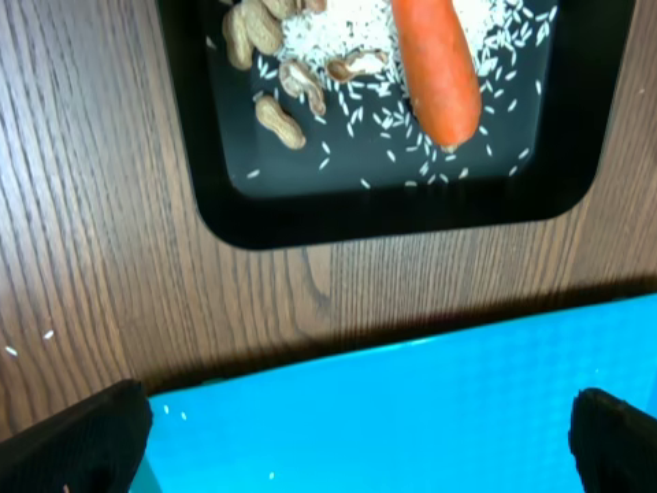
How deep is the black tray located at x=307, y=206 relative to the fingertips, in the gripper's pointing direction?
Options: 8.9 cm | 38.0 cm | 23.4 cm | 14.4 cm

14.4 cm

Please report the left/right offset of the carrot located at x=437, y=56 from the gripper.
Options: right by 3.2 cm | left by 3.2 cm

right by 3.2 cm

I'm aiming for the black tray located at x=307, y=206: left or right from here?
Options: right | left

left

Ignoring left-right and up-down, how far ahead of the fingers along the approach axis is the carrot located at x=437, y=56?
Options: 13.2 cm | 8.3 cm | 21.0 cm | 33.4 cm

13.2 cm

